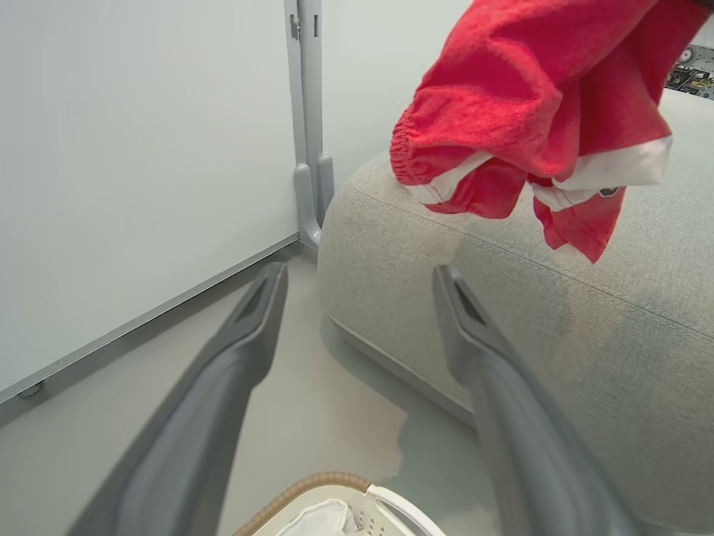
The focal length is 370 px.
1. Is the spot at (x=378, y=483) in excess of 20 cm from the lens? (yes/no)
yes
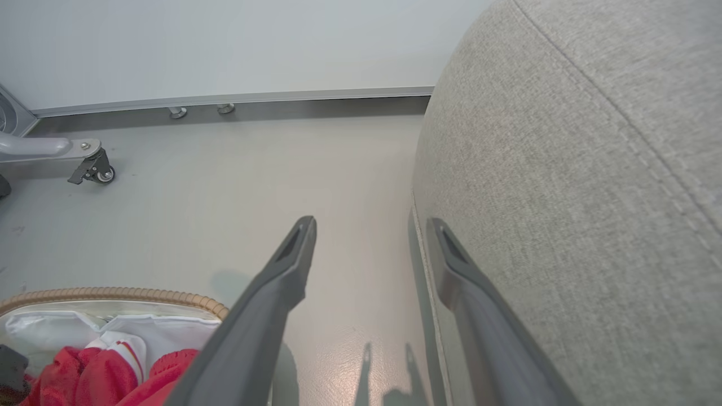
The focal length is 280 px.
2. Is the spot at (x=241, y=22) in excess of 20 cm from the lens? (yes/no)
yes
